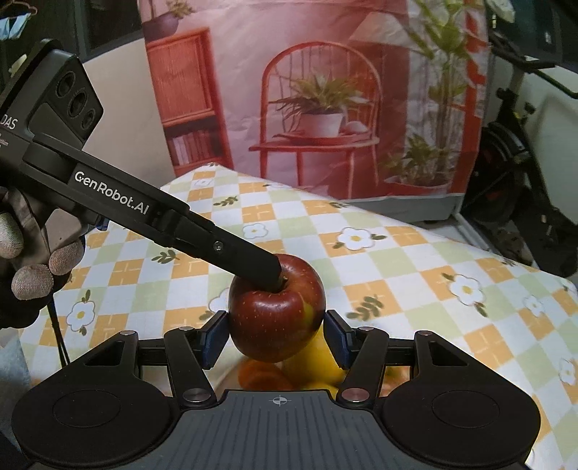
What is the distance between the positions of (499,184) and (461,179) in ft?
0.63

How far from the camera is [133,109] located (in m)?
0.94

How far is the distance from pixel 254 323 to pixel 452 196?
1.25 m

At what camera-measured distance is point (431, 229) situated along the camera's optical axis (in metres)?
1.14

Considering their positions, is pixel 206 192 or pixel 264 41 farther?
pixel 264 41

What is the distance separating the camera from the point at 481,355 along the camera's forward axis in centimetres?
21.3

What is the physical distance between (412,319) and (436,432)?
26.0cm

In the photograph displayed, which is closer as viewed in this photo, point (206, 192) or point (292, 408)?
point (292, 408)

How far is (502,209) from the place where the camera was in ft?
2.82

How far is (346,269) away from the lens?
0.34 metres

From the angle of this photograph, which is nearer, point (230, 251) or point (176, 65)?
point (230, 251)

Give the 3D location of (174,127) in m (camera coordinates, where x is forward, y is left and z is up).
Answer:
(0.760, 0.330, 0.406)

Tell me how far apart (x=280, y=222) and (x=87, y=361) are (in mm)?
388

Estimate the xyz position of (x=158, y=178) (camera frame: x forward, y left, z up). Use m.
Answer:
(1.168, 0.564, 0.356)

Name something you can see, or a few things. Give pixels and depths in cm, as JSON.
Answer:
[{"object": "red printed backdrop", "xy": [325, 90], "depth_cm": 73.5}, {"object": "counter", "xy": [415, 260], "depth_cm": 33.8}, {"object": "orange fruit", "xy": [262, 374], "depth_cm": 20.4}, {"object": "yellow fruit", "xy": [314, 365], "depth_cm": 18.6}]

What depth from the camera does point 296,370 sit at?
0.20 metres

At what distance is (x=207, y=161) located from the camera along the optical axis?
33.58 inches

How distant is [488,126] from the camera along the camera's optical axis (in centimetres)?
81.2
